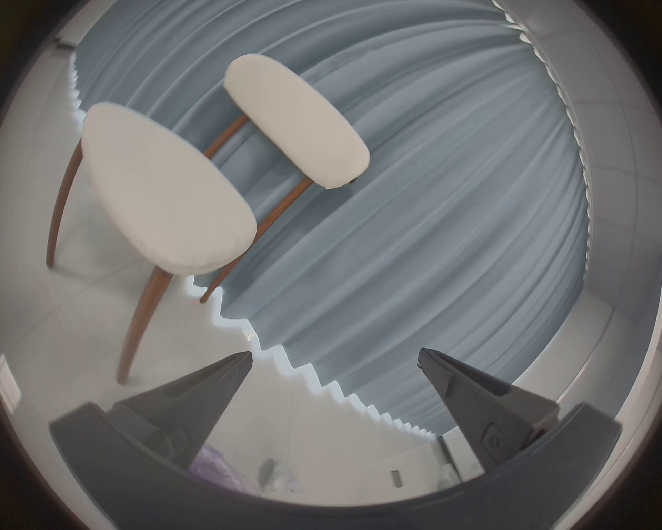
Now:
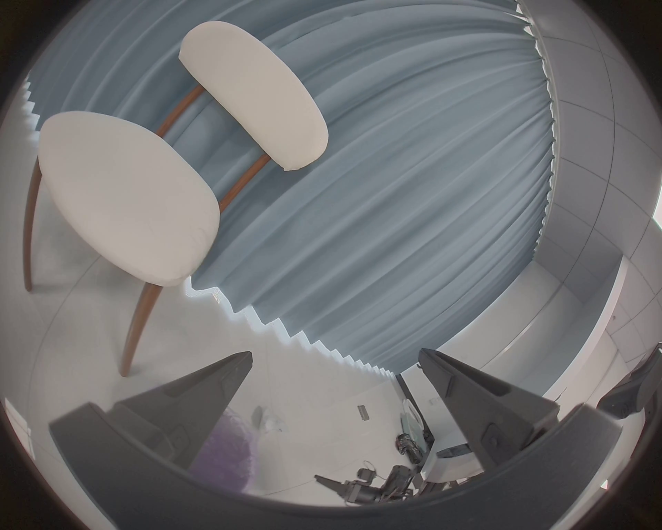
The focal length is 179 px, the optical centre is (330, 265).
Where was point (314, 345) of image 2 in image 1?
[348, 399]
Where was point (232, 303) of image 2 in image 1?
[261, 339]
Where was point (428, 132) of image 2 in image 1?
[466, 156]
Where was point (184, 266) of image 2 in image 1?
[199, 255]
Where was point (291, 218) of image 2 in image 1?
[331, 250]
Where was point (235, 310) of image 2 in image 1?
[263, 347]
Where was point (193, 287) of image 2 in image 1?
[222, 314]
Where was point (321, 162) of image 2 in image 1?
[363, 186]
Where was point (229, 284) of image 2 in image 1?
[260, 318]
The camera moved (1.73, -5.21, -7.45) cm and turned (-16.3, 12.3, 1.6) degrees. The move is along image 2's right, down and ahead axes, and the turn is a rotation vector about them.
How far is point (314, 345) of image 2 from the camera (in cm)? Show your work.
In image 1: (348, 399)
Lens distortion: too large to triangulate
Estimated depth ≈ 120.6 cm
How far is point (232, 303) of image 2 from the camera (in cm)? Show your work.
In image 1: (261, 339)
Lens distortion: too large to triangulate
Estimated depth ≈ 74.9 cm
